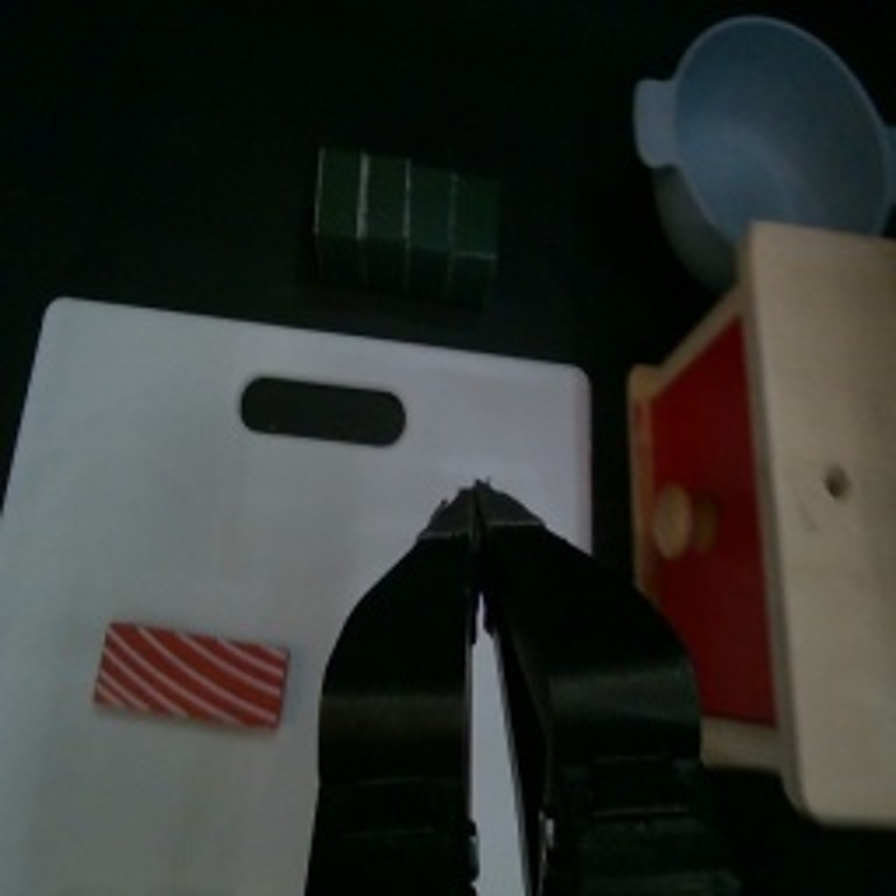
What's the biggest dimension of the salmon @ (x=197, y=677), in mm? Answer in JSON.
Answer:
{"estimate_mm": 72}
farther from camera: the salmon @ (x=197, y=677) or the blue bowl @ (x=771, y=124)? Answer in JSON.
Answer:
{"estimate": "blue bowl"}
What's the depth of the white cutting board @ (x=211, y=460) in this frame, in mm? Answer in JSON.
Answer:
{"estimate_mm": 248}
